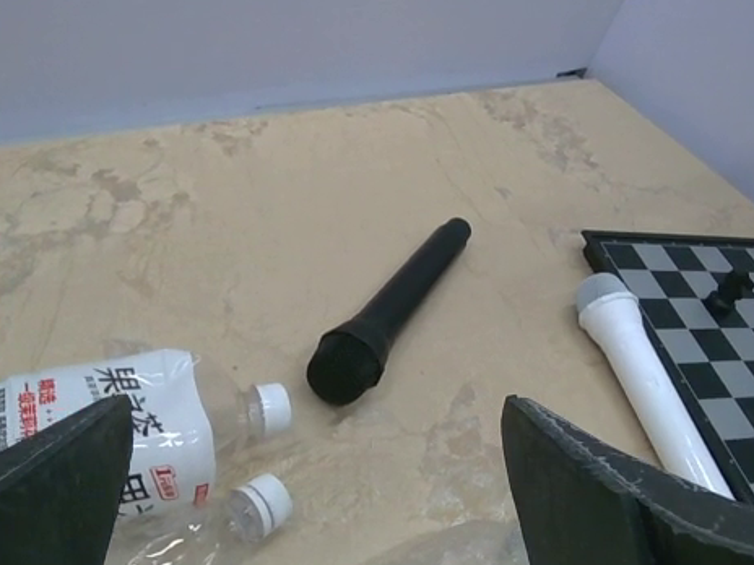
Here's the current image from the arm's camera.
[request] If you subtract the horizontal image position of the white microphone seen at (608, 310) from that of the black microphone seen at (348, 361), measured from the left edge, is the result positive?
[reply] No
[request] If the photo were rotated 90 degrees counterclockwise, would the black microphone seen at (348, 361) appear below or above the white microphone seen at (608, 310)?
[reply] Below
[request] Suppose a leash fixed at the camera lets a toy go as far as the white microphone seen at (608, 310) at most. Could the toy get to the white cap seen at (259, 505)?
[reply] Yes
